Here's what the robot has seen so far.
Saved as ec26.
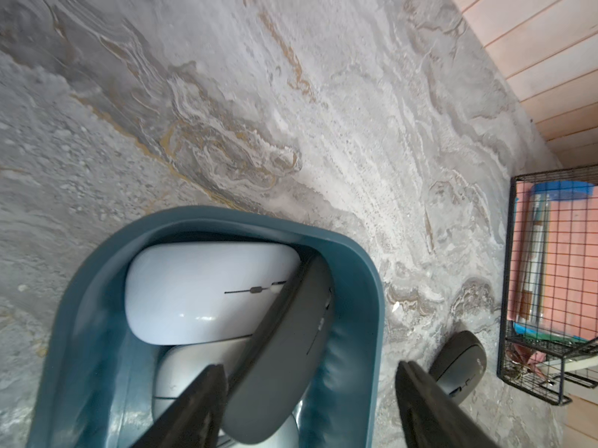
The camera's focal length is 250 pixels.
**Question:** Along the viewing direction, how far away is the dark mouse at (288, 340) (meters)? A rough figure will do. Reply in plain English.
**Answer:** 0.14 metres.

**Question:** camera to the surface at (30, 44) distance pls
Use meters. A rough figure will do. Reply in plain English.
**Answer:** Depth: 0.14 metres.

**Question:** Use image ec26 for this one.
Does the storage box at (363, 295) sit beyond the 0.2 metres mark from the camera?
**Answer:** No

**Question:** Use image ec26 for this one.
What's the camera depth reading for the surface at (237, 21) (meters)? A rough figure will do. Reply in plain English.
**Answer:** Its depth is about 0.19 metres.

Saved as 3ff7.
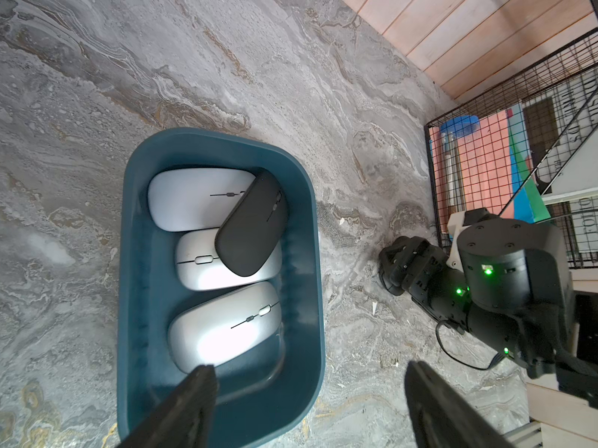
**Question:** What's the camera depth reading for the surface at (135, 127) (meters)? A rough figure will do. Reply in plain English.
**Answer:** Around 0.25 metres.

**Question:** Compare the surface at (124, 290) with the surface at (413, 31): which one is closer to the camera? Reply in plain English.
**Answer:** Should be the surface at (124, 290).

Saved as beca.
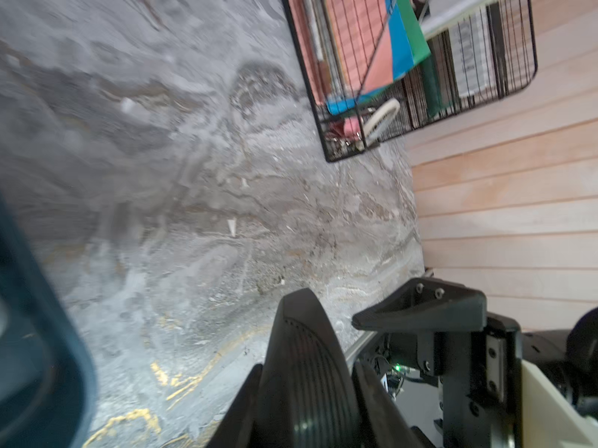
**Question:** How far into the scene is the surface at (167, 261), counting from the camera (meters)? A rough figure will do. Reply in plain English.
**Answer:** I'd say 0.23 metres.

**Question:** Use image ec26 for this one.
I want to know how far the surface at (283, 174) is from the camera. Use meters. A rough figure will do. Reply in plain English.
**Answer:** About 0.20 metres.

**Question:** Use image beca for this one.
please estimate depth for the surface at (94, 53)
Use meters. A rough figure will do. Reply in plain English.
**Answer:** I'd say 0.21 metres.

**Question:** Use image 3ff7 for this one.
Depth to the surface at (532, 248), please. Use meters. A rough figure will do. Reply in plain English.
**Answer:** It's 0.18 metres away.

